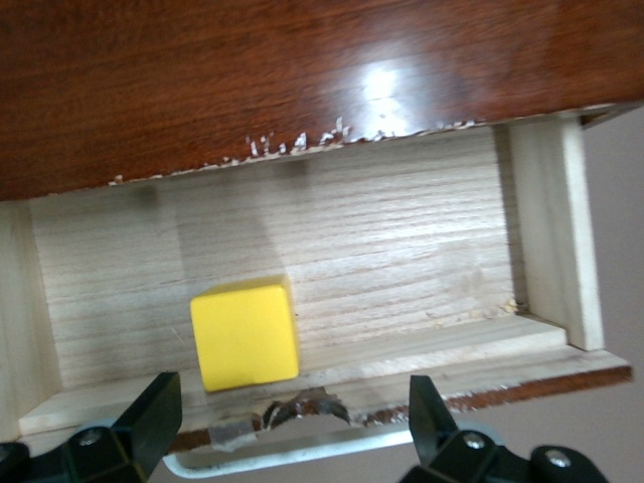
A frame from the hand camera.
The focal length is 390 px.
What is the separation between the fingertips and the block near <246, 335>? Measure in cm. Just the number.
4.3

